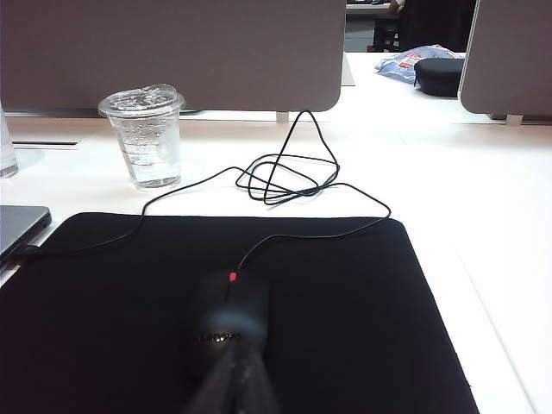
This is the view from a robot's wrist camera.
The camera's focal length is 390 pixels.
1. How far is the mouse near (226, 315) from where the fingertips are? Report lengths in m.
About 0.170 metres
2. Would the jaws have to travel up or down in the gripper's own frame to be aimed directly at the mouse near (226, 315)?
Down
